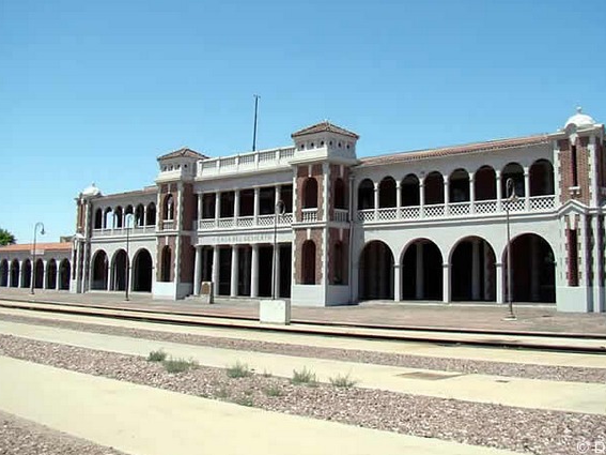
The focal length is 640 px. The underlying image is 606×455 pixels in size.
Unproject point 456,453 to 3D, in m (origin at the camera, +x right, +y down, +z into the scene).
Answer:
(1.54, 2.25, 6.32)

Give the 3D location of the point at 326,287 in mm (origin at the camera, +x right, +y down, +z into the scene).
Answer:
(1505, 3823, 40541)

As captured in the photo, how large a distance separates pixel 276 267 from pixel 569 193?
66.5 ft

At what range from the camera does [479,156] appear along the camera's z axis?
120 feet

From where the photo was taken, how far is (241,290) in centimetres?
5320

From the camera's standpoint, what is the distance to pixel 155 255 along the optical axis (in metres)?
54.9

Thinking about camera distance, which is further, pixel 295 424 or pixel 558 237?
pixel 558 237

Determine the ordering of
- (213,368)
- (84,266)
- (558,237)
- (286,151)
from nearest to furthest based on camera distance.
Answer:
(213,368) → (558,237) → (286,151) → (84,266)

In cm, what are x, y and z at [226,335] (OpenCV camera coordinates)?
(-250, 352, 2074)

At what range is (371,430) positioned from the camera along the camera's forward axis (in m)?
7.35

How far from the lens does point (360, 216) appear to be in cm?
4212

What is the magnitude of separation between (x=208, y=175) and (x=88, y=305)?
16.0m

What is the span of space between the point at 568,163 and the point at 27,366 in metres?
27.8

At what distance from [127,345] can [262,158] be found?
31685mm

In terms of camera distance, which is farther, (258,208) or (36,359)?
(258,208)

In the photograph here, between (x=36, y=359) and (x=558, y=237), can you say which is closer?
(x=36, y=359)

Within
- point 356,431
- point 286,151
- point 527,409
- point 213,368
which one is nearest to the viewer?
point 356,431

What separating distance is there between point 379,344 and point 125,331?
9.14 metres

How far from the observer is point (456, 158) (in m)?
37.5

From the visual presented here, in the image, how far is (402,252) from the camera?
3964 cm

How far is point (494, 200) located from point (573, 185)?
16.4 ft

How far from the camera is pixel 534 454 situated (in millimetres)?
6401

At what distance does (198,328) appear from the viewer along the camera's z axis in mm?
24050
